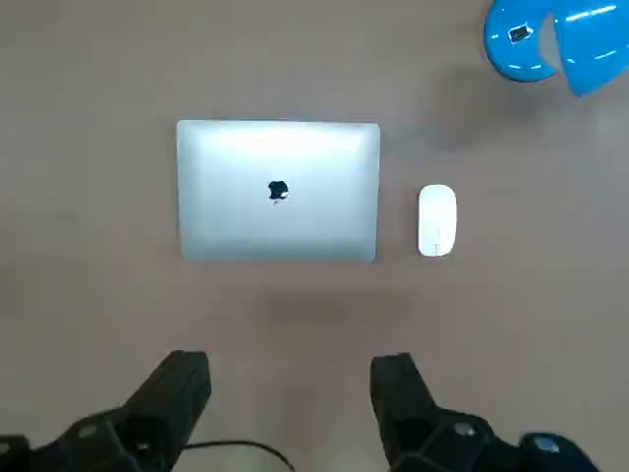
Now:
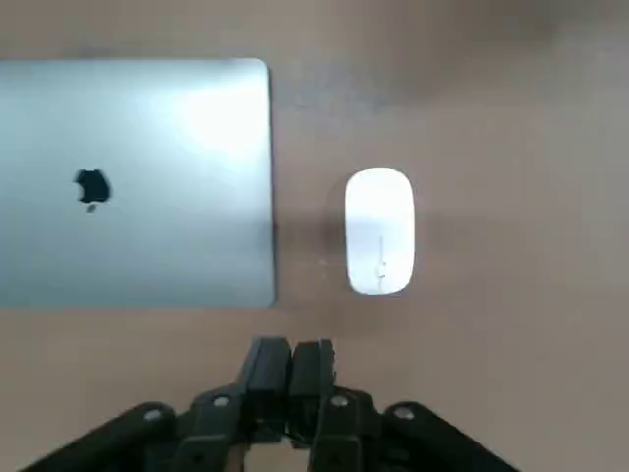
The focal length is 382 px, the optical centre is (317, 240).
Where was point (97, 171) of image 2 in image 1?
[281, 182]
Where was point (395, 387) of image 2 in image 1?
[440, 314]
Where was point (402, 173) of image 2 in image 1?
[450, 188]
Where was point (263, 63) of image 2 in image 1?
[378, 126]
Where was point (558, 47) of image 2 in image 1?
[536, 122]
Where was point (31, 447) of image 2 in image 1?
[221, 346]
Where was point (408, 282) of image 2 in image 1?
[450, 250]
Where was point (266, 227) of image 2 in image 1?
[374, 216]
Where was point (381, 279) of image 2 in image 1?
[437, 246]
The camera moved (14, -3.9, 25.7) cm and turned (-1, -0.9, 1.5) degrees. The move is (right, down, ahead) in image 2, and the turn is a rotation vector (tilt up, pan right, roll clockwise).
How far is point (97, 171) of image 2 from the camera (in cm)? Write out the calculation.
Match in image 1: (281, 182)
Lens distortion: small
With the camera's turn undone = (281, 182) rotated by (1, 0.9, -1.5) degrees = (285, 176)
Shift in x = 285 − 97 = 188 px
Pixels from centre = 285 − 317 = -32 px
Depth = (focal length × move right − pixels from centre × move ahead) ÷ shift = (382 × 14 − (-32) × 25.7) ÷ 188 = (5348 − (-822.4)) ÷ 188 = 6170.4 ÷ 188 = 32.8 cm
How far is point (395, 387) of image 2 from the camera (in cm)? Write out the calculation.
Match in image 1: (440, 314)
Lens distortion: small
With the camera's turn undone = (440, 314) rotated by (1, 0.9, -1.5) degrees = (448, 304)
Shift in y = 304 − 387 = -83 px
Pixels from centre = 304 − 240 = 64 px
Depth = (focal length × move down − pixels from centre × move ahead) ÷ shift = (382 × (-3.9) − 64 × 25.7) ÷ (-83) = (-1489.8 − 1644.8) ÷ (-83) = -3134.6 ÷ (-83) = 37.8 cm
